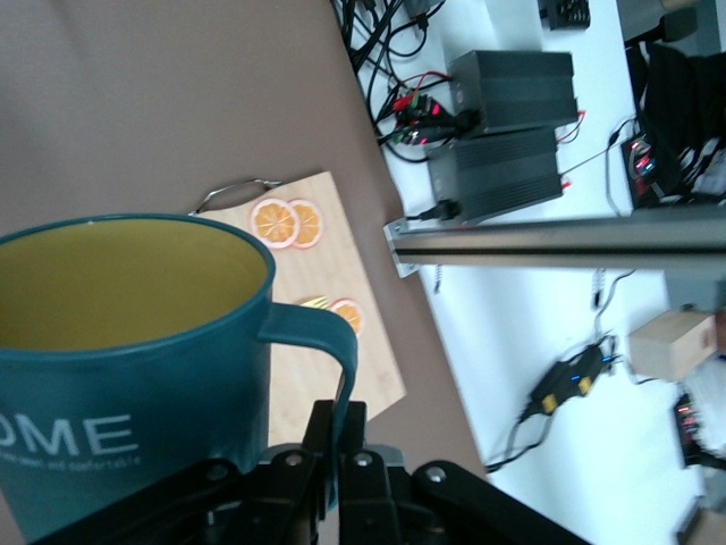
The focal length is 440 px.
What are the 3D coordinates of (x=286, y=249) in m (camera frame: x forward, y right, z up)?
(0.522, -0.095, 0.033)

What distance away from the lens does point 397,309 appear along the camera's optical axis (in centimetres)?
63.2

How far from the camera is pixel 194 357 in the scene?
10.2 centimetres

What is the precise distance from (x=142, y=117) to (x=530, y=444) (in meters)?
0.805

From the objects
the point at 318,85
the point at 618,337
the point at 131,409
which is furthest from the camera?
the point at 618,337

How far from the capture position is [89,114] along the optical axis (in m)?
0.426

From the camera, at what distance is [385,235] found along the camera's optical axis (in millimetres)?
615

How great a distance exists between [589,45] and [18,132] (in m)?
0.955

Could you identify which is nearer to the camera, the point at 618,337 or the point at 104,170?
the point at 104,170

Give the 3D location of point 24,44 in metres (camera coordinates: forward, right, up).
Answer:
(0.398, -0.311, 0.211)

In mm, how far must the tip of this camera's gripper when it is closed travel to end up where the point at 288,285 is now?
376

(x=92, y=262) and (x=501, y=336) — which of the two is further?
(x=501, y=336)

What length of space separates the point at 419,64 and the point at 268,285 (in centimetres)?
61.7

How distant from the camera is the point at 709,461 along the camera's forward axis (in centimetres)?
116.5

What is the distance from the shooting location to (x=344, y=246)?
566mm

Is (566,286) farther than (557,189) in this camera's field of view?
Yes

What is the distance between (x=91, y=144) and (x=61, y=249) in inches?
14.03

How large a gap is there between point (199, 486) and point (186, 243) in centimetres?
7.8

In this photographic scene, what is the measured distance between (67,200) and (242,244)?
0.376 meters

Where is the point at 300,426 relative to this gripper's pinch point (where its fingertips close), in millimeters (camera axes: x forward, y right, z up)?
(379, -72, -122)

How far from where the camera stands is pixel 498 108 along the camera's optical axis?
0.659 m

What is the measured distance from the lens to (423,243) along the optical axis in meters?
0.559

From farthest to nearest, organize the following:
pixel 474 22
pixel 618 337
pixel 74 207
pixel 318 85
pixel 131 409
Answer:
1. pixel 618 337
2. pixel 474 22
3. pixel 318 85
4. pixel 74 207
5. pixel 131 409

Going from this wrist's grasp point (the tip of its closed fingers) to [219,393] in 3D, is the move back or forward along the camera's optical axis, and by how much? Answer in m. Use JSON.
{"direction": "back", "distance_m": 0.052}

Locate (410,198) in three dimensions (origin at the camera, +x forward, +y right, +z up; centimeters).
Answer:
(64.3, 6.4, 11.6)

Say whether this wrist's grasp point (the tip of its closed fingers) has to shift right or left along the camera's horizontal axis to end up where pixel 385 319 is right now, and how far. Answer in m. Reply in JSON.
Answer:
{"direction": "right", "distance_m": 0.036}

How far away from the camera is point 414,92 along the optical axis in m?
0.630
